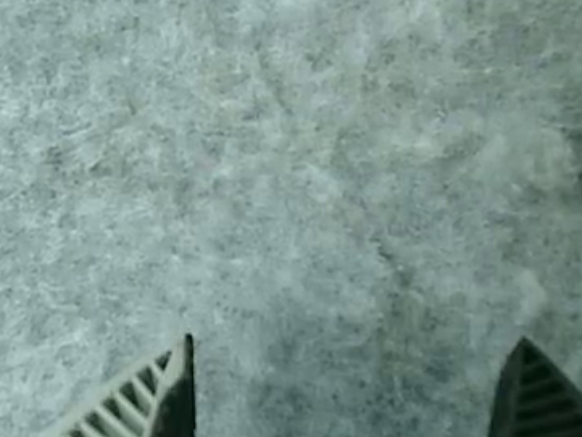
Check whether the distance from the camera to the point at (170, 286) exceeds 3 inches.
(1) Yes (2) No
1
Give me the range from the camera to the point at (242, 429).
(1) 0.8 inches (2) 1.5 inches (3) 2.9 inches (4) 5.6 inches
4
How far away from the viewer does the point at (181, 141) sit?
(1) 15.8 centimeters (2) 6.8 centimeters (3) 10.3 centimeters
1
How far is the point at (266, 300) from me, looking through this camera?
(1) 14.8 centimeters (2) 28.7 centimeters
1
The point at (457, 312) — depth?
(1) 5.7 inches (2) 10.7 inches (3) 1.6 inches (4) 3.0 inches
1
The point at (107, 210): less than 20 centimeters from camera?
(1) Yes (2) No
1
